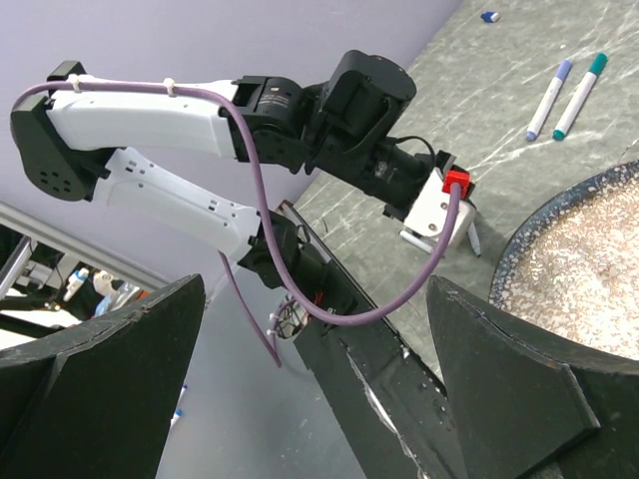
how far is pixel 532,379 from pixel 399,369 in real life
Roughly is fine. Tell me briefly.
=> They're about 39 cm apart.
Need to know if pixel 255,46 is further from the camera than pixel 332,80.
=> yes
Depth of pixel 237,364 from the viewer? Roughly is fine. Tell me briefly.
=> I'd say 67 cm.
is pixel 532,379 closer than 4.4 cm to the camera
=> no
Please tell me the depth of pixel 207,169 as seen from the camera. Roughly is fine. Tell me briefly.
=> Pixel 207,169 sits about 78 cm away.
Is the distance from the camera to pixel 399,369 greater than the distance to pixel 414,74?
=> no
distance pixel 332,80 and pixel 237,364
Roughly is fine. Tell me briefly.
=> I'd say 51 cm.
